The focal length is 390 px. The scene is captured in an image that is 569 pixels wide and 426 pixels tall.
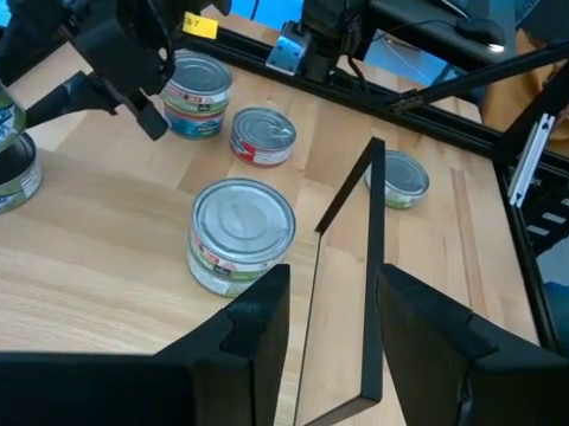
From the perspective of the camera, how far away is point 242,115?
1.695ft

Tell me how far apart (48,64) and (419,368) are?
612mm

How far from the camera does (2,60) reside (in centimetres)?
29.1

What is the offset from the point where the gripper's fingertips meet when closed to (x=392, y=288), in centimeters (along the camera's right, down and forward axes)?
(1.1, -0.2, -2.0)

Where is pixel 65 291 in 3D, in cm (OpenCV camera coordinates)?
(-17.3, 6.3, 30.8)

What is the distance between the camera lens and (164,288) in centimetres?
32.9

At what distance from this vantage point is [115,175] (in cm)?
38.9

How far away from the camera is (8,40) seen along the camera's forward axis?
28.4 centimetres

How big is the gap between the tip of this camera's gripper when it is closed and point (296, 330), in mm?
240

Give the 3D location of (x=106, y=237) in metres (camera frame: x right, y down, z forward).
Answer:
(-0.158, 0.022, 0.345)

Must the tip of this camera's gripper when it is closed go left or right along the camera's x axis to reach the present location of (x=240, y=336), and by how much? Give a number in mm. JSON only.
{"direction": "left", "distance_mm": 21}

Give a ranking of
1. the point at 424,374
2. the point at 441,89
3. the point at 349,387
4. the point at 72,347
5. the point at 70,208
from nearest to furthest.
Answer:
the point at 424,374, the point at 349,387, the point at 72,347, the point at 70,208, the point at 441,89

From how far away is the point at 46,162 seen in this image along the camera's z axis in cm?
37.8

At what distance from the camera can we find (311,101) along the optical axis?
0.641m

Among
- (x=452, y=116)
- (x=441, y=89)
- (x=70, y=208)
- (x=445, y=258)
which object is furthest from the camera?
(x=452, y=116)

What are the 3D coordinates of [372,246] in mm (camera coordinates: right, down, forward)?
(54, 21, 233)

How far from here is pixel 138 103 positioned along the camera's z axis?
34.3cm

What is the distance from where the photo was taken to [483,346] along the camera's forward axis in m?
0.059

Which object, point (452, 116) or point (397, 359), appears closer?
point (397, 359)

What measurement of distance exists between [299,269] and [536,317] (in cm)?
33.3

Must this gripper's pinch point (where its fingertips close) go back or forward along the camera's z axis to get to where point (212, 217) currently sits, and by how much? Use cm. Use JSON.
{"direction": "forward", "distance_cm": 19.7}

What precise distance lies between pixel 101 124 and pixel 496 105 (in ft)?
3.467

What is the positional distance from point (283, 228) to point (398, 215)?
0.261m

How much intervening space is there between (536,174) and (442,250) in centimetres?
33.8

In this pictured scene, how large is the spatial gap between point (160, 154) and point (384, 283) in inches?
17.05

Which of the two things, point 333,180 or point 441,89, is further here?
point 441,89

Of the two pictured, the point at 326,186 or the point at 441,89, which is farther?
the point at 441,89
